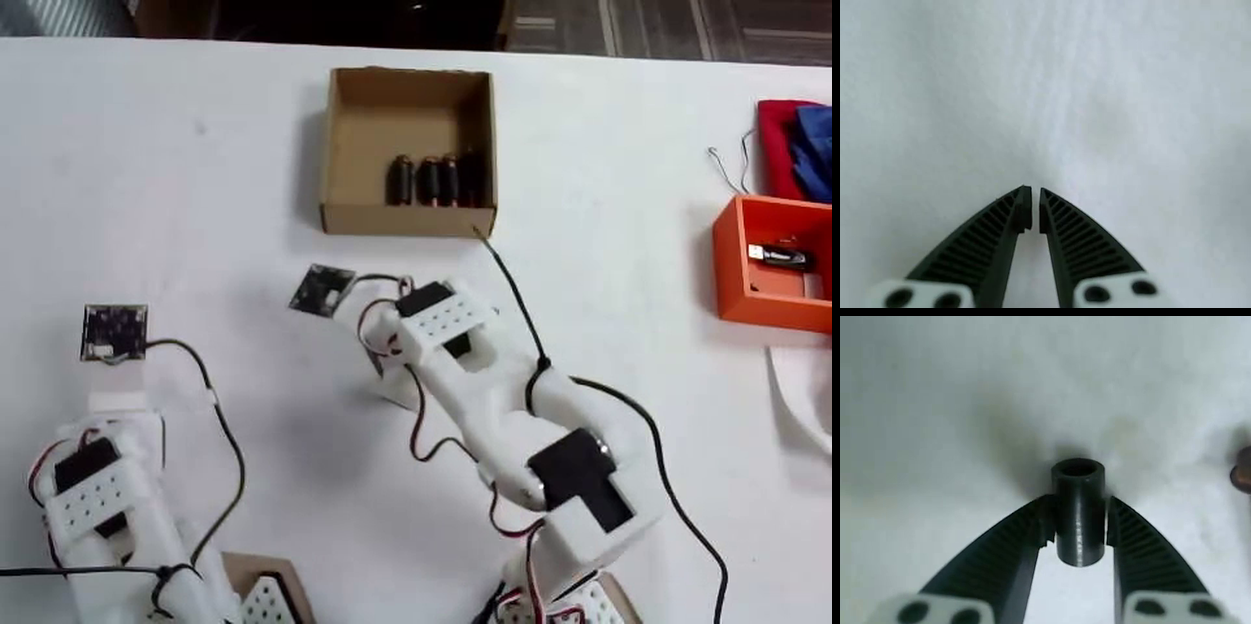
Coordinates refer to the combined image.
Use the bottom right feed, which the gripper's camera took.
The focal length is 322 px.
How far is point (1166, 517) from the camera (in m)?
0.14
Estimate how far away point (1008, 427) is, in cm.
12.7
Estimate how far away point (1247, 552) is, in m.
0.15
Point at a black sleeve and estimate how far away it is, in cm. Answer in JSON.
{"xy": [1079, 504], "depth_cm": 12.3}
